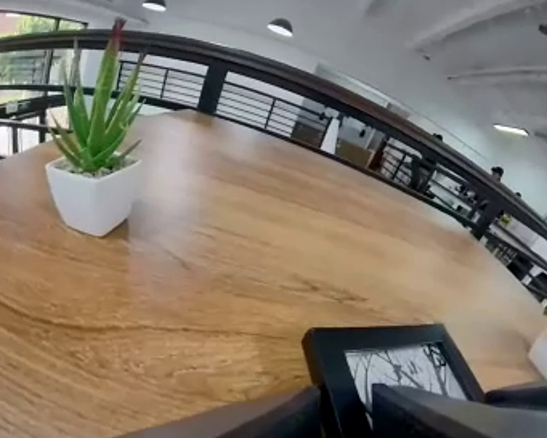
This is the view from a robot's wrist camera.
Input: From where this photo was taken, how far away is the spot at pixel 422,339?
Output: approx. 4.3 inches
Input: Compute the depth of the spot at pixel 526,207 in camera coordinates.
Output: approx. 30.4 inches
Input: Would you say the spot at pixel 220,254 lies more than 5.3 inches from where the camera is?
Output: yes
Input: Is the spot at pixel 448,260 further back in the scene than the spot at pixel 246,227?
Output: yes
Input: Which one is closer up, the spot at pixel 133,154 or the spot at pixel 421,76?
Output: the spot at pixel 133,154
